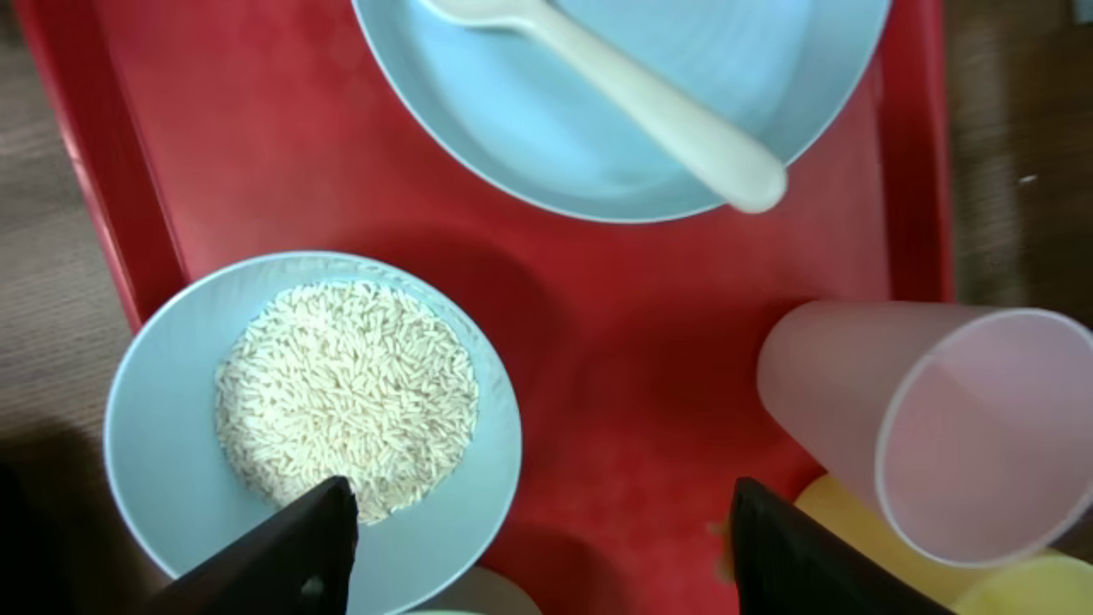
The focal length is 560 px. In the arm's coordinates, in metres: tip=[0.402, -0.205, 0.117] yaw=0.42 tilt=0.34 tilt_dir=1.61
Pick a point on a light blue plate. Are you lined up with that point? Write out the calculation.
Light blue plate: pixel (764, 57)
Going straight down, the gripper lands at: (504, 352)
Gap right in the image ≈ 0.097 m
Gap up in the image ≈ 0.111 m
Image right, in the arm's axes = (cos(yaw), sin(yaw)) = (cos(0.42), sin(0.42)) = (0.913, 0.408)
Image up, in the arm's axes = (-sin(yaw), cos(yaw)) = (-0.408, 0.913)
Move = gap right * image right + gap up * image up = 0.097 * (0.913, 0.408) + 0.111 * (-0.408, 0.913) = (0.043, 0.141) m
Goal = tip + move = (0.402, -0.205) + (0.043, 0.141) = (0.445, -0.064) m
Length of the move = sqrt(0.043^2 + 0.141^2) = 0.147 m
Lined up (within 0.02 m)? 0.147 >= 0.02, so no
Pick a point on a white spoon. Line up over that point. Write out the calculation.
White spoon: pixel (719, 152)
Going straight down, the gripper lands at: (504, 352)
Gap right in the image ≈ 0.071 m
Gap up in the image ≈ 0.072 m
Image right, in the arm's axes = (cos(yaw), sin(yaw)) = (cos(0.42), sin(0.42)) = (0.913, 0.408)
Image up, in the arm's axes = (-sin(yaw), cos(yaw)) = (-0.408, 0.913)
Move = gap right * image right + gap up * image up = 0.071 * (0.913, 0.408) + 0.072 * (-0.408, 0.913) = (0.035, 0.095) m
Goal = tip + move = (0.402, -0.205) + (0.035, 0.095) = (0.437, -0.110) m
Length of the move = sqrt(0.035^2 + 0.095^2) = 0.101 m
Lined up to begin with (within 0.02 m)? 0.101 >= 0.02, so no
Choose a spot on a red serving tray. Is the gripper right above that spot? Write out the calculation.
Red serving tray: pixel (251, 151)
Going straight down, the gripper lands at: (504, 352)
Gap right in the image ≈ -0.086 m
Gap up in the image ≈ 0.074 m
Image right, in the arm's axes = (cos(yaw), sin(yaw)) = (cos(0.42), sin(0.42)) = (0.913, 0.408)
Image up, in the arm's axes = (-sin(yaw), cos(yaw)) = (-0.408, 0.913)
Move = gap right * image right + gap up * image up = -0.086 * (0.913, 0.408) + 0.074 * (-0.408, 0.913) = (-0.109, 0.032) m
Goal = tip + move = (0.402, -0.205) + (-0.109, 0.032) = (0.293, -0.173) m
Length of the move = sqrt((-0.109)^2 + 0.032^2) = 0.114 m
Lined up (within 0.02 m)? 0.114 >= 0.02, so no
